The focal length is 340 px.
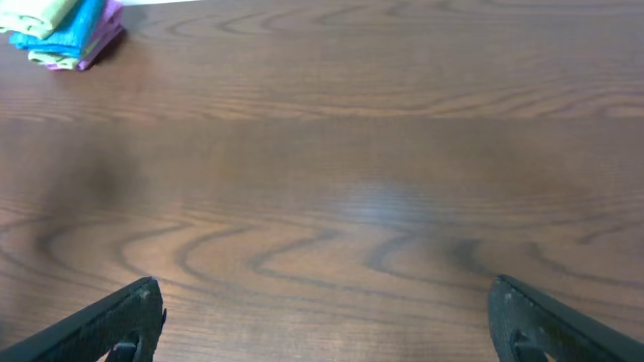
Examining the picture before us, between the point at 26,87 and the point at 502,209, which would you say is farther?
the point at 26,87

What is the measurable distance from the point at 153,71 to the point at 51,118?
19.7cm

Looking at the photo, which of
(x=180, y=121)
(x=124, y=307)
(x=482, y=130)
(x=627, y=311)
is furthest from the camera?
(x=180, y=121)

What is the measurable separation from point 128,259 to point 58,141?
0.292 m

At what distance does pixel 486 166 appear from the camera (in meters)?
0.422

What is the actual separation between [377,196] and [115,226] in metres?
0.355

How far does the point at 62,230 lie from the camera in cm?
46.5

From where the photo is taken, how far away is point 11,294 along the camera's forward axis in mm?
425

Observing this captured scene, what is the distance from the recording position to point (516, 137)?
43.7cm

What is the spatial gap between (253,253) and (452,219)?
0.239m

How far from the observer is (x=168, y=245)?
429 mm

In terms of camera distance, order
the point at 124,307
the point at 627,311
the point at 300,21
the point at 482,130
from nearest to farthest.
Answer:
the point at 124,307
the point at 627,311
the point at 482,130
the point at 300,21

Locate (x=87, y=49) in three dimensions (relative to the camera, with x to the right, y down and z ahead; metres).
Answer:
(-0.430, -0.242, 0.608)

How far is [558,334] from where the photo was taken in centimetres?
6.9

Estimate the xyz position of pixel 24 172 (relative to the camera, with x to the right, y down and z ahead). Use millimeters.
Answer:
(-480, -13, 536)

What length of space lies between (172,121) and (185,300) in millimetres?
295

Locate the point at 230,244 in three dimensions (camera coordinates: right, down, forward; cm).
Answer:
(-11.4, 7.9, 41.7)

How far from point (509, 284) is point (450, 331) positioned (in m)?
0.288

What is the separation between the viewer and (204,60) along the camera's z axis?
617mm

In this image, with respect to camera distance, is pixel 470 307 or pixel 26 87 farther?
pixel 26 87

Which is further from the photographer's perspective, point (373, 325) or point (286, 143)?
point (286, 143)

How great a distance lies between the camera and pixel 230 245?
1.370ft

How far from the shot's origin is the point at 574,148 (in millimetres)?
417
